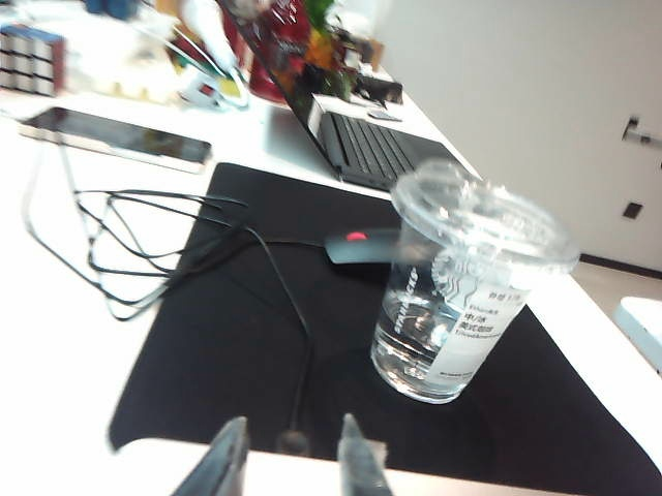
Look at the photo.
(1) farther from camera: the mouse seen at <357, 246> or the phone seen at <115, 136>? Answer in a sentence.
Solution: The more distant is the phone.
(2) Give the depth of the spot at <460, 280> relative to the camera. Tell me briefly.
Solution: 215 millimetres.
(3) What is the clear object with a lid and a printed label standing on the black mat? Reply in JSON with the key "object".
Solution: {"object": "plastic cup"}
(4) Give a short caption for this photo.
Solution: Gripper over a cluttered white desk
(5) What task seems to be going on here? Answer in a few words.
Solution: Probably handling items on a desk
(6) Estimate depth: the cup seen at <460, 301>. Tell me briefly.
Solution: Around 221 millimetres.
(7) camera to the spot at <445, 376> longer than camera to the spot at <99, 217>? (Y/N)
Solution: N
